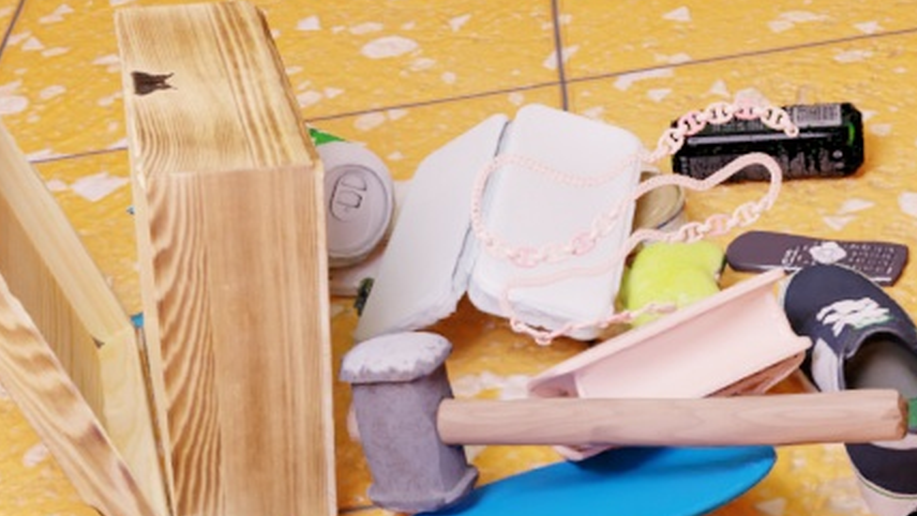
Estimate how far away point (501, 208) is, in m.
1.246
